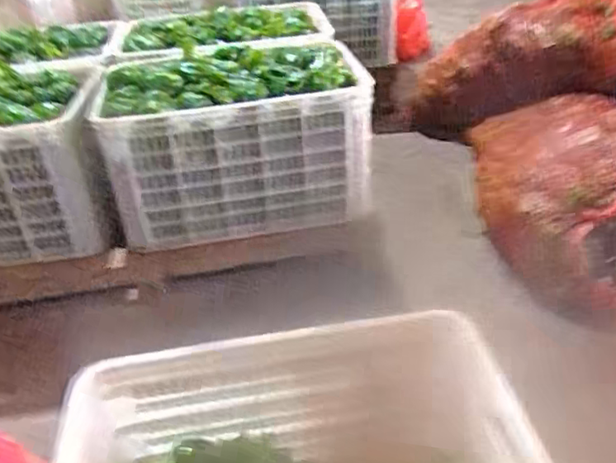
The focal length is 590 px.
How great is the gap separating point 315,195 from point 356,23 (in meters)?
0.784

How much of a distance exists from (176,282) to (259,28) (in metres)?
0.598

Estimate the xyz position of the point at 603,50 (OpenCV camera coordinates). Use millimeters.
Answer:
(744, -457, 1499)

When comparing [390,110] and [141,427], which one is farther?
[390,110]

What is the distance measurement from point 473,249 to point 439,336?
66.5 centimetres

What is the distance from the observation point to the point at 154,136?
1.052 meters

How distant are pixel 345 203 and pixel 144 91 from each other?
1.412 ft

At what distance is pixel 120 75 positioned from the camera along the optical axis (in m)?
1.142

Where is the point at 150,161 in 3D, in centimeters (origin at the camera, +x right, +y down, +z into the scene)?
(-28.3, -12.6, 107.0)

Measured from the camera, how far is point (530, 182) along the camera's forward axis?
1289 mm

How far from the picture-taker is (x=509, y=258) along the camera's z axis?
4.402 ft

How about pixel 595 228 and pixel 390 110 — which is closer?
pixel 595 228

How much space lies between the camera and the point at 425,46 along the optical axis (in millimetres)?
2195

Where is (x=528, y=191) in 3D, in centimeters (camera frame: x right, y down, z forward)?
(47.3, -8.6, 127.3)

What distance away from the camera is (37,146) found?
41.78 inches

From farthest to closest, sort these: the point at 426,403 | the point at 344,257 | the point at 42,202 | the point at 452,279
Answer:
the point at 452,279 > the point at 344,257 > the point at 42,202 > the point at 426,403

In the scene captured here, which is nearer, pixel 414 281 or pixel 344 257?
pixel 344 257

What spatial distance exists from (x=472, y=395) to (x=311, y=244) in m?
0.516

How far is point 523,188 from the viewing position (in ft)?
4.119

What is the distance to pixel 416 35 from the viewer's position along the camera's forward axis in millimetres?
2129

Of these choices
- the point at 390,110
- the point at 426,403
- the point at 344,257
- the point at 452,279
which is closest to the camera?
the point at 426,403

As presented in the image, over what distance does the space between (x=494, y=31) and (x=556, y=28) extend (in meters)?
0.163

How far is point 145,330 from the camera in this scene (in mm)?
1229
